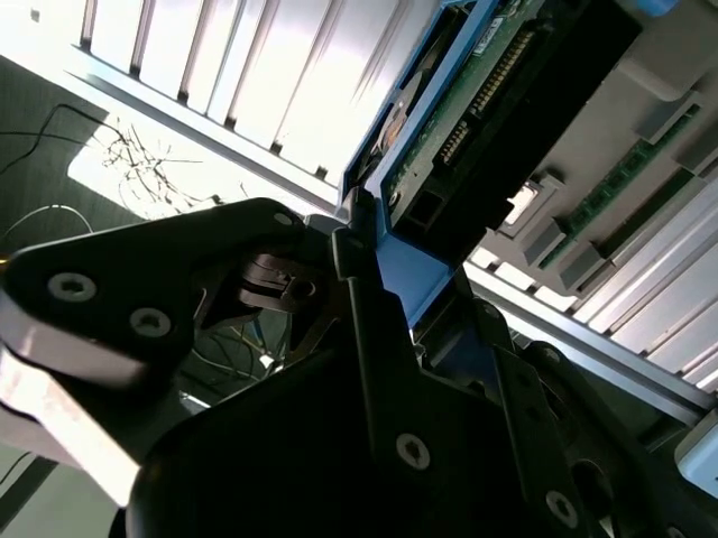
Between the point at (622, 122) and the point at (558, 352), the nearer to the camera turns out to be the point at (558, 352).
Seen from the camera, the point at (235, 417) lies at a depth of 6.6 centimetres.
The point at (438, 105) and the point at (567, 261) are 23.6 centimetres apart.
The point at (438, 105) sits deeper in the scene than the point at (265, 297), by 4.3 centimetres.
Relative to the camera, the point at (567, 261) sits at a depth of 33.8 centimetres.
